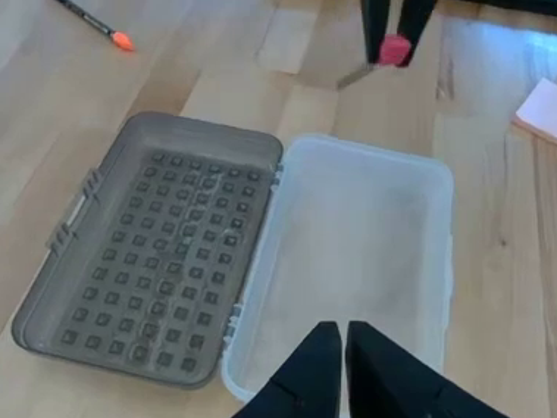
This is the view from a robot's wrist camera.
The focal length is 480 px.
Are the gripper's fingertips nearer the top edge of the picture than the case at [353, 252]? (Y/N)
N.
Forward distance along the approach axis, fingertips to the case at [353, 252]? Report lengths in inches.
10.3 in.
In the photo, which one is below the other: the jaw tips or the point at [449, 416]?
The point at [449, 416].
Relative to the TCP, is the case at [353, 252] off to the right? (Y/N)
Y.
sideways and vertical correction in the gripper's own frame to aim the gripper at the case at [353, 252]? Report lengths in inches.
1.4 in right, 2.4 in down.
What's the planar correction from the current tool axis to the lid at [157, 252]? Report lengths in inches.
4.5 in left, 2.1 in down.
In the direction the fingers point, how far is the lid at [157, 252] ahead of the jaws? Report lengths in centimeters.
24.1 cm.
